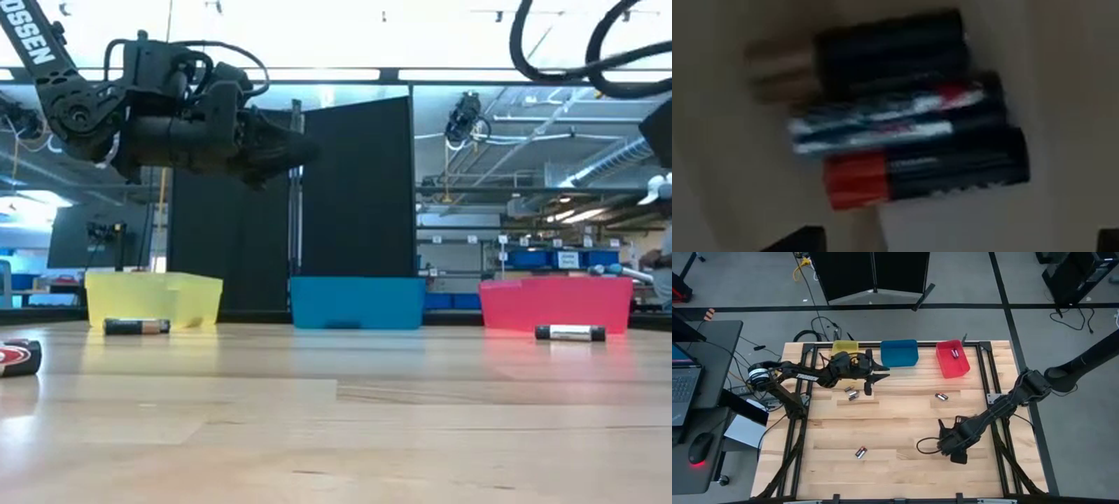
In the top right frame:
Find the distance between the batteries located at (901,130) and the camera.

approx. 4.4 inches

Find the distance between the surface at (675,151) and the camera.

approx. 5.2 inches

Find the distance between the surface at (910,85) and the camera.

approx. 4.3 inches

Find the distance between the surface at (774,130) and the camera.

approx. 5.1 inches

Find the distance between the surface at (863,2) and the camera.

approx. 4.6 inches

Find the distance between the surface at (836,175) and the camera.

approx. 4.5 inches

